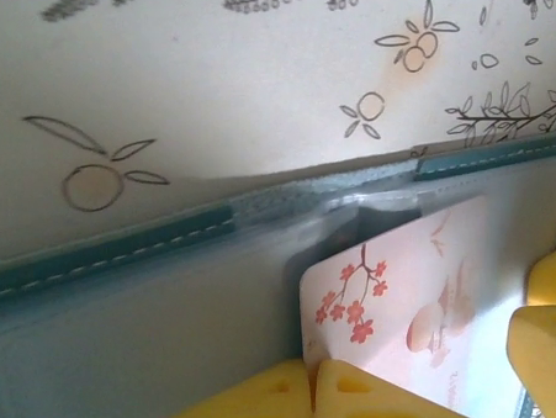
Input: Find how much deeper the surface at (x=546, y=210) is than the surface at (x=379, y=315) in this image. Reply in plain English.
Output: The extra depth of the surface at (x=546, y=210) over the surface at (x=379, y=315) is 0.023 m.
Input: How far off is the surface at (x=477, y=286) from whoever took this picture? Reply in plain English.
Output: In this image, the depth of the surface at (x=477, y=286) is roughly 0.116 m.
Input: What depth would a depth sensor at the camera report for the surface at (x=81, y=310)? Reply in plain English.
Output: The camera depth at the surface at (x=81, y=310) is 0.075 m.
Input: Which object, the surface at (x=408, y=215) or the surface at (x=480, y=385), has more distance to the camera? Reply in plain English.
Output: As for the surface at (x=408, y=215) and the surface at (x=480, y=385), the farther away is the surface at (x=480, y=385).
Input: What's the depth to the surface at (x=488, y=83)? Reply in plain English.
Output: The surface at (x=488, y=83) is at a depth of 0.103 m.
